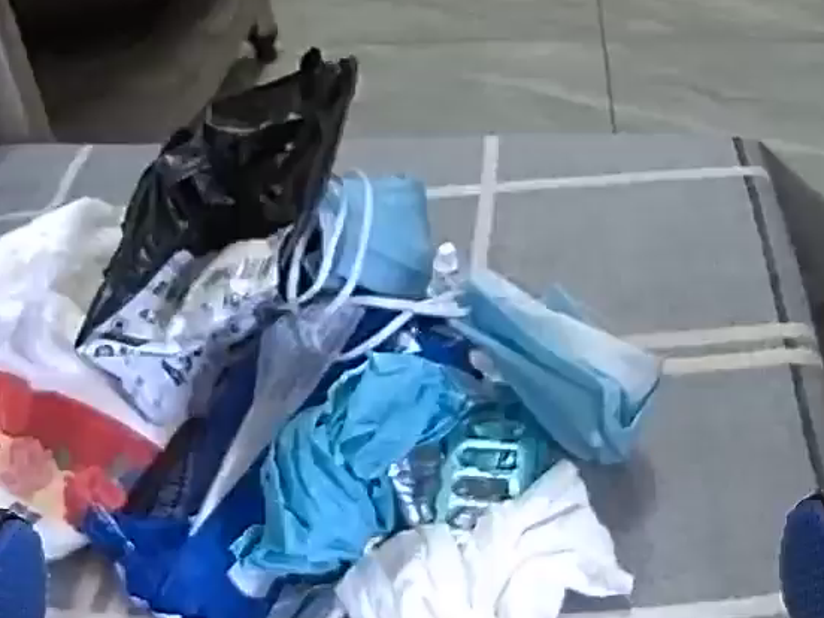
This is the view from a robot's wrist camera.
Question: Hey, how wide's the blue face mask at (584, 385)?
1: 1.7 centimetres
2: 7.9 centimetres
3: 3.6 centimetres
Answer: 3

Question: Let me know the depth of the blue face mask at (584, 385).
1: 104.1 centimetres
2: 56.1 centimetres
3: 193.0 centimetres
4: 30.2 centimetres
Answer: 4

